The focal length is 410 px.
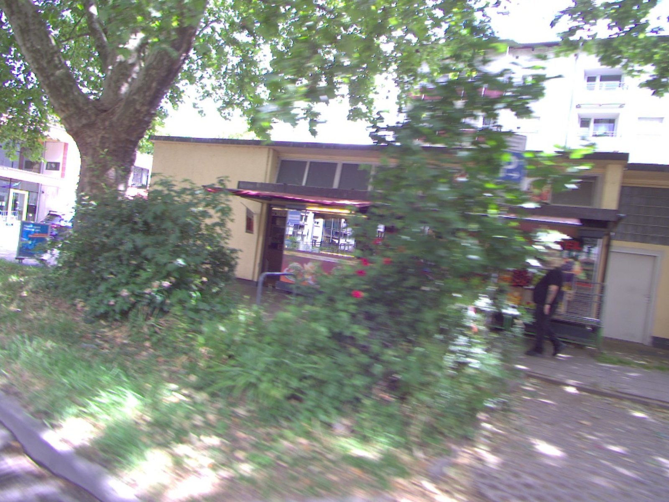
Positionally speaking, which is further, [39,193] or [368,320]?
[39,193]

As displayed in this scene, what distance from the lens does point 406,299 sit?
4.39 meters

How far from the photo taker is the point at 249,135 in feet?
12.9

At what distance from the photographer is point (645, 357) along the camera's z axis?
306 inches

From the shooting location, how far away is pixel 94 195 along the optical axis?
23.7ft

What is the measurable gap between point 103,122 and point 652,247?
11.5 m

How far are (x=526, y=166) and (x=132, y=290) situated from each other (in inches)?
186

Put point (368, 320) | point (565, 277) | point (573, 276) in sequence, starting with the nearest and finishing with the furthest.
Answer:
point (368, 320) < point (565, 277) < point (573, 276)

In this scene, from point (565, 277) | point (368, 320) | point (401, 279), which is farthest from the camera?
point (565, 277)

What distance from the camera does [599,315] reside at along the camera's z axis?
864 centimetres

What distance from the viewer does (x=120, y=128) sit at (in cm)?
731

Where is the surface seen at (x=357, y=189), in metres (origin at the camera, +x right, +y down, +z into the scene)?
(0.66, -1.63, 11.45)

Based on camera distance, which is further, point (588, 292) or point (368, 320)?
point (588, 292)

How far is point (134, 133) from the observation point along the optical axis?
24.3 ft

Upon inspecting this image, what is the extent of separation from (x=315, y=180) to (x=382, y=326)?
831 cm

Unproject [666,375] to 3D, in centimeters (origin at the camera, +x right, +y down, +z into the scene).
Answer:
(540, 194, 637)

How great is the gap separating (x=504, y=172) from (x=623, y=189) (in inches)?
275

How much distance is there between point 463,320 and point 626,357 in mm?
6268

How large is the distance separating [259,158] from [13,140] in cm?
840

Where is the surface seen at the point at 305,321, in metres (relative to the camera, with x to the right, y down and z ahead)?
(-0.38, 0.89, 5.40)

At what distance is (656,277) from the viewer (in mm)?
8963

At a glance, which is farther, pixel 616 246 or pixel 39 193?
pixel 39 193

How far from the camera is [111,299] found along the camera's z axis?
18.8 ft
